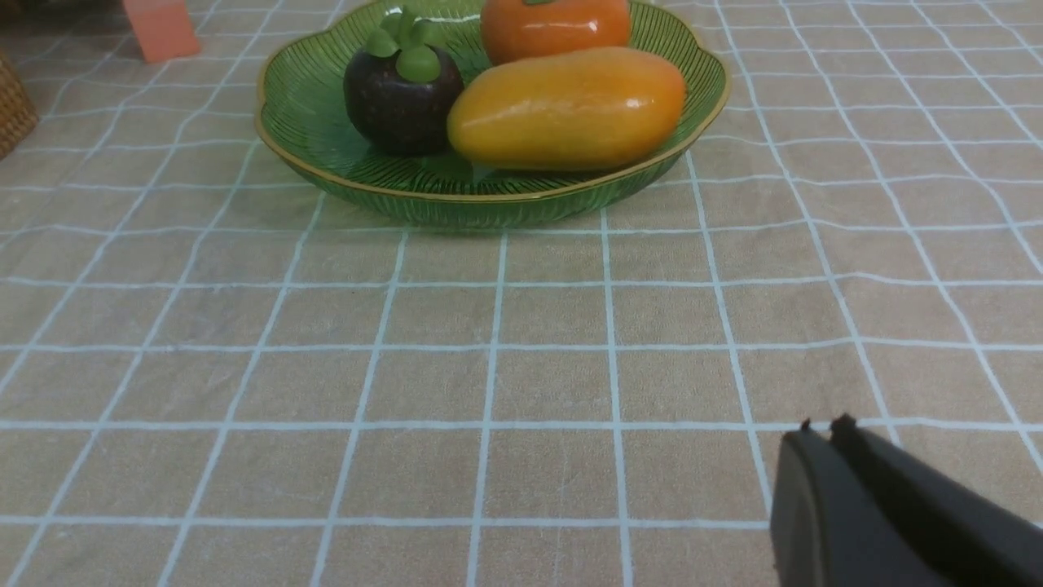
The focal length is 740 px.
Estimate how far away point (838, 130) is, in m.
0.42
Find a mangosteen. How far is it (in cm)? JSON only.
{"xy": [403, 82], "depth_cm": 37.2}
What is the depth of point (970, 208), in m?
0.36
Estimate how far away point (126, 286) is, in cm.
33.6
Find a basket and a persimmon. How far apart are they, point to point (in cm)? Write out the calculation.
Basket: at (19, 119), depth: about 43.1 cm
Persimmon: at (530, 27), depth: about 40.5 cm
Offset in the image plane: about 30.1 cm
Depth offset = 43.1 - 40.5 = 2.6 cm
Distance = sqrt(offset in the image plane^2 + depth offset^2) = sqrt(30.1^2 + 2.6^2) = 30.2 cm
